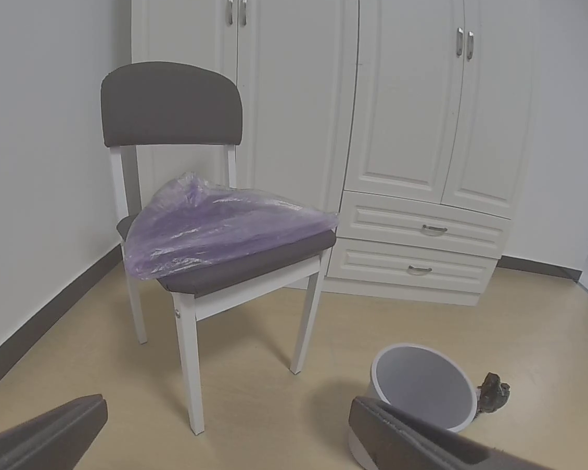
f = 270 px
> Find the depth of point (x=329, y=112). Roughly is fine. Write numbers in words.
Nine hundred ten millimetres
> What is the depth value of point (x=409, y=115)? Roughly is fine. Write numbers in words.
Nine hundred twenty millimetres
> distance from camera to point (x=28, y=388)? Roughly is fine. Write numbers in words.
Four hundred thirty-four millimetres
> Work out how far point (x=368, y=109) is from the camera's viewpoint. Roughly is fine. Write numbers in words.
Nine hundred twelve millimetres
> Depth of point (x=418, y=211) from the viewer? Roughly is fine. Write numbers in words.
One thousand forty-one millimetres
> Is distance camera to point (x=186, y=272) smaller than 600 millimetres? Answer yes or no.
Yes
> Between point (x=186, y=272) and point (x=28, y=388), what's the distance? Roughly is fine. Write numbers in words.
Six hundred eighty-nine millimetres
